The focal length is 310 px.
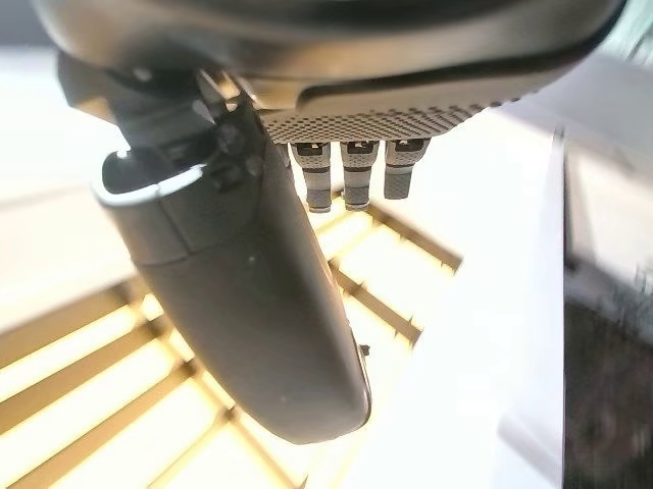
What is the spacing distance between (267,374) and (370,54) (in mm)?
66

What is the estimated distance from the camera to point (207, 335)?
0.209 ft

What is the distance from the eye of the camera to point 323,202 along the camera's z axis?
6.87 inches

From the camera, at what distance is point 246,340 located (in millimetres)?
64

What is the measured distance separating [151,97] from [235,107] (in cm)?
1.3

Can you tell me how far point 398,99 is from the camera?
0.209ft

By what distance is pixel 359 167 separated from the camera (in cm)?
15.8

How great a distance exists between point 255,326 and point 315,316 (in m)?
0.013

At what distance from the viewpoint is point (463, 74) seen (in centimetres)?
5.4

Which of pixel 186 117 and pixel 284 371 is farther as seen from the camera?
pixel 284 371

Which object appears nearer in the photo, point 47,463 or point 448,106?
point 448,106

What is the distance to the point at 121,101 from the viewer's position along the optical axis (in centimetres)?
4.9

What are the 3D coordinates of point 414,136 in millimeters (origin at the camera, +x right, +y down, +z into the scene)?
(27, -35, 94)

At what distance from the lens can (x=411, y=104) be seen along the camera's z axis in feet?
0.220

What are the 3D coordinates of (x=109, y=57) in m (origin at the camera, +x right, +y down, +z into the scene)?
(-0.032, -0.029, 0.046)

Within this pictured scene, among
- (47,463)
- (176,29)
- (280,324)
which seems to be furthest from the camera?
(47,463)

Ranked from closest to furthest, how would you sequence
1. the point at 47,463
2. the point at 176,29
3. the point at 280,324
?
the point at 176,29
the point at 280,324
the point at 47,463

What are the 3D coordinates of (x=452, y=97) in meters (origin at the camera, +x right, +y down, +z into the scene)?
(0.026, -0.032, 0.063)

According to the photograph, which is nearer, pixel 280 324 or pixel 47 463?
pixel 280 324

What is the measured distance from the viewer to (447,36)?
46mm

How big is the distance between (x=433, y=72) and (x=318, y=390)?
0.240 ft

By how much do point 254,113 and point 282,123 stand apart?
0.024 metres
